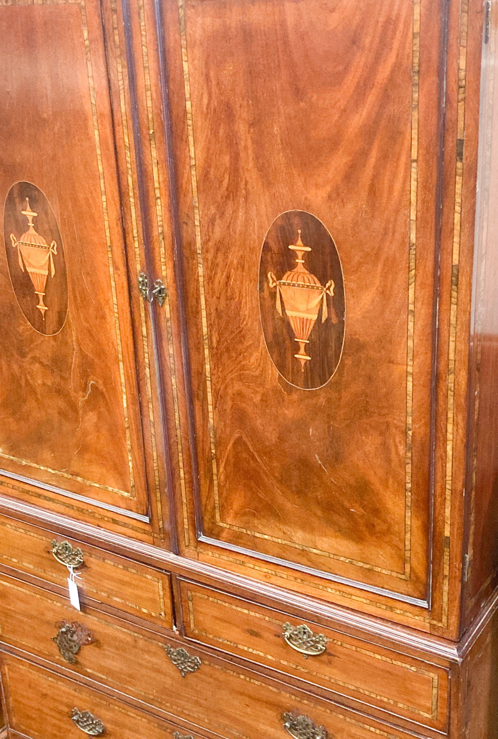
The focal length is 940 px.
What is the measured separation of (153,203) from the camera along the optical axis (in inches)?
65.4

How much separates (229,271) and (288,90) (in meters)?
0.33

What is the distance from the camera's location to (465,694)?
1.70 m

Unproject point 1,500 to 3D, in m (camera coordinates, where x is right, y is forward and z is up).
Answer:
(-0.58, 2.20, -0.31)

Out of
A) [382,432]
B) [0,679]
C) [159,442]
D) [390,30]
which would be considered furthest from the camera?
[0,679]

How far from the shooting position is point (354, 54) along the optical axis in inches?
53.6

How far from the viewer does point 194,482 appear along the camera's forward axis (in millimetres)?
1853

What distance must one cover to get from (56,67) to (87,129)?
0.12 m

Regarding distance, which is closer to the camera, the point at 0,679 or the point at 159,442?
the point at 159,442

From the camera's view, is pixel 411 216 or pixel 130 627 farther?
pixel 130 627

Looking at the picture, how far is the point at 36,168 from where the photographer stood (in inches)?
70.1

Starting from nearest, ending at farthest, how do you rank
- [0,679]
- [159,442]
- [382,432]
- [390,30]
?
[390,30] → [382,432] → [159,442] → [0,679]

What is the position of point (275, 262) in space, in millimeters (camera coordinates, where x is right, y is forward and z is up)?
(44, 1571, 177)

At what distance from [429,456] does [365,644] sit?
0.41m

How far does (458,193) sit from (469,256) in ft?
0.30

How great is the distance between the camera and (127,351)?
72.1 inches

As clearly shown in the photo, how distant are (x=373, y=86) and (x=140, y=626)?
1272 mm

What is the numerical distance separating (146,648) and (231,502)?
0.49 meters

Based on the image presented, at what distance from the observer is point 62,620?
7.28ft

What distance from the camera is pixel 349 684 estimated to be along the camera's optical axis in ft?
5.85

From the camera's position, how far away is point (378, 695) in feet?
5.74

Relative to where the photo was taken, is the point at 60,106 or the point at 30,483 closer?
the point at 60,106

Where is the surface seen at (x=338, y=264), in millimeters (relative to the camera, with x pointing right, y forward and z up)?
(143, 1507, 167)
